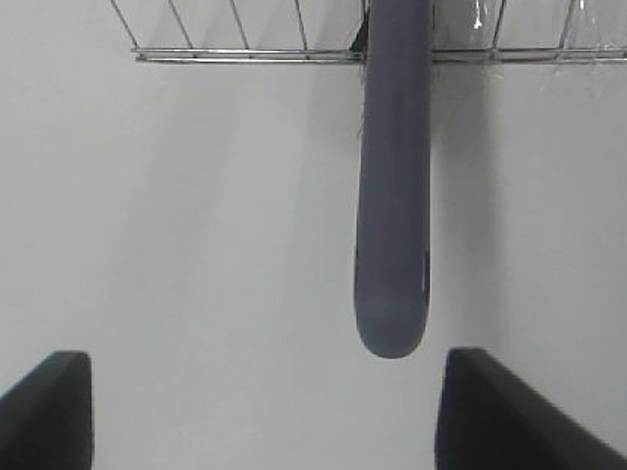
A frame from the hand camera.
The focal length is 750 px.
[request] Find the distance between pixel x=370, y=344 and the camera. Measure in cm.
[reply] Roughly 28.2 centimetres
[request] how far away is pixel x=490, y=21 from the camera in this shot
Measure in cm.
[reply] Roughly 45.8 centimetres
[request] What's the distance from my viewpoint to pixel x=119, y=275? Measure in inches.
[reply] Roughly 17.1 inches
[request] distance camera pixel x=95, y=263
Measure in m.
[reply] Roughly 0.438 metres
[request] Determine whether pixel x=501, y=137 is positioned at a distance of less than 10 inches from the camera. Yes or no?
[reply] No
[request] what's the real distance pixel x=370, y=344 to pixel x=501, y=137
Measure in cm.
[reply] Roughly 20.0 centimetres
